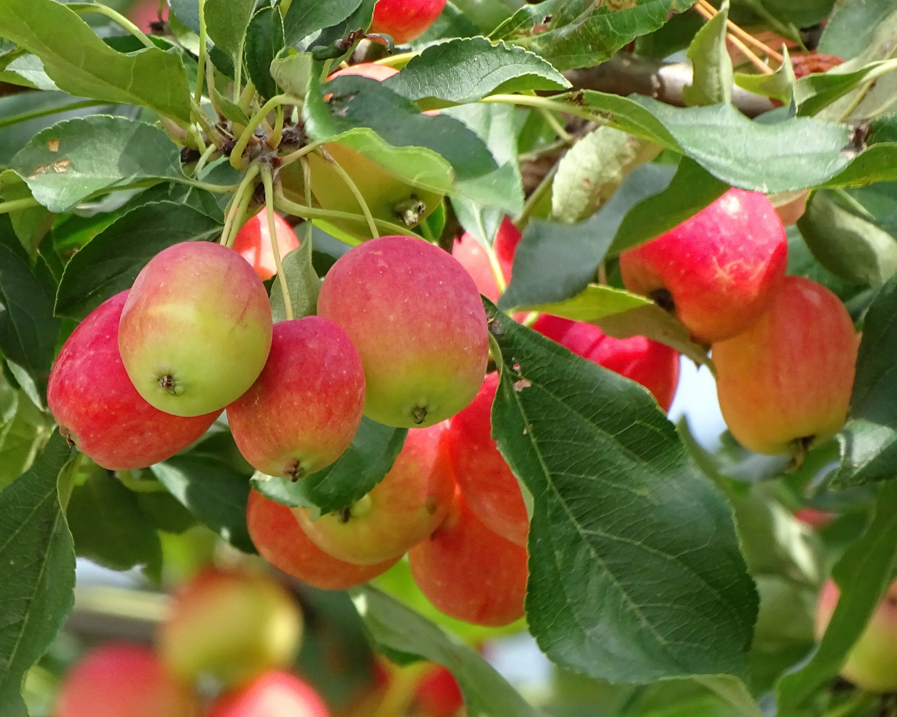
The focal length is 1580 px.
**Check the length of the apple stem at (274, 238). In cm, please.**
about 3.0 cm

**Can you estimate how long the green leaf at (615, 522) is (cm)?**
about 9.3 cm

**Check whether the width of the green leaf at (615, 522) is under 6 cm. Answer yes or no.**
yes

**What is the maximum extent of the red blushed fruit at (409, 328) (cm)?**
about 3.6 cm

